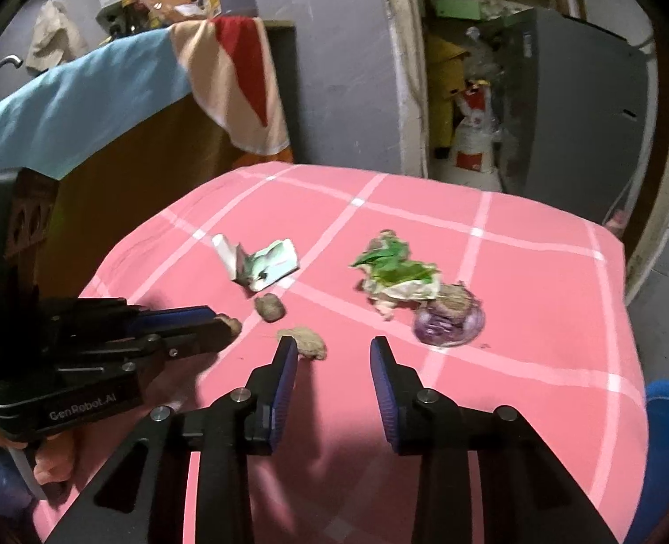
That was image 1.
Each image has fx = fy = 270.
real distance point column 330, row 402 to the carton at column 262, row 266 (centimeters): 11.2
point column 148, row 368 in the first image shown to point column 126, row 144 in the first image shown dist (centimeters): 28.7
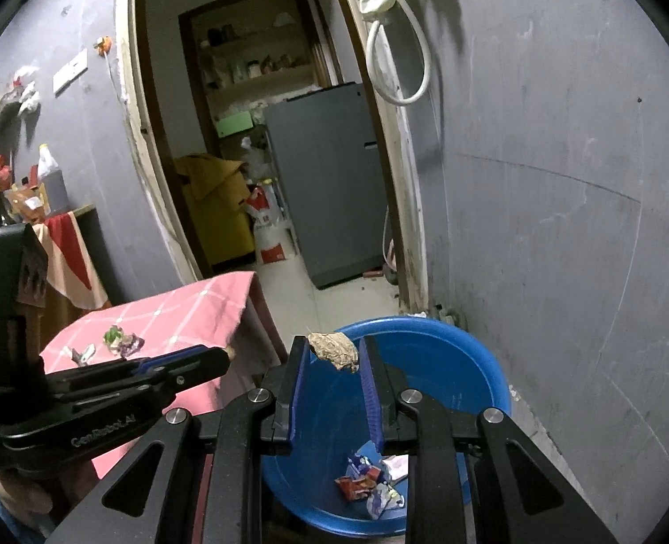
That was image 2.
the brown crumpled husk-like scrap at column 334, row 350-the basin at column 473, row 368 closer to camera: brown crumpled husk-like scrap
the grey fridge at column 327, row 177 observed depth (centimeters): 105.8
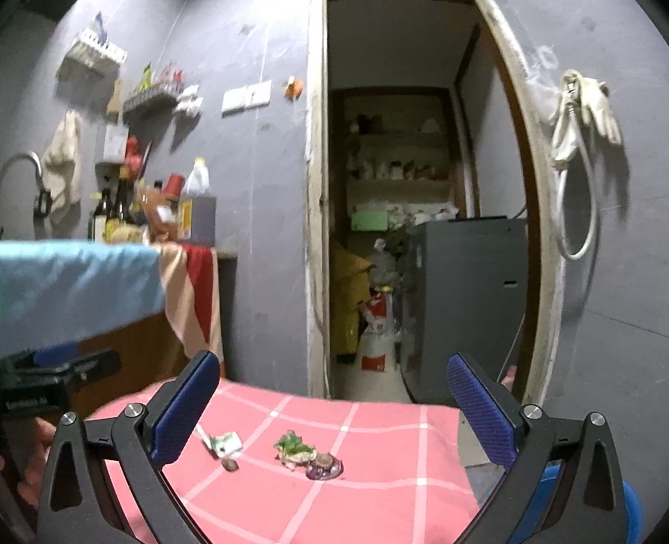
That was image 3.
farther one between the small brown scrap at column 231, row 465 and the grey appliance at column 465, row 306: grey appliance
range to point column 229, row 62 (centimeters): 72.1
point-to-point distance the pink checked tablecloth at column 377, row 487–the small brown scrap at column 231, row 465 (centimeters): 15.8
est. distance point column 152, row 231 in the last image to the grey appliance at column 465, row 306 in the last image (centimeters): 112.8
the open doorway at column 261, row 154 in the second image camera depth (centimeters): 152.0
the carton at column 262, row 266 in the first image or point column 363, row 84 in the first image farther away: point column 363, row 84 in the first image
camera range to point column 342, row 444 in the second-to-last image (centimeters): 40.1
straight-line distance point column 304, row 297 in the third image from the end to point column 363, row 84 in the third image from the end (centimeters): 51.0
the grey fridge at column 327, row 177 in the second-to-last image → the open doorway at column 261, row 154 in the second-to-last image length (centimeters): 70.7
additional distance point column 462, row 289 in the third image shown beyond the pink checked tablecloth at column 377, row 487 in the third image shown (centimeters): 80.3
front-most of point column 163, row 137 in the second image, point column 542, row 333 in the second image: point column 542, row 333 in the second image
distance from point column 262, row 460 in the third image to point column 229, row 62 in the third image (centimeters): 113.3
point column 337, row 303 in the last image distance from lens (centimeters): 166.6
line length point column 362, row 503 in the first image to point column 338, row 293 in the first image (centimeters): 12.1
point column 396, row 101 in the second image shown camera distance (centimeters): 55.0
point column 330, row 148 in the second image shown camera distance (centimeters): 101.3
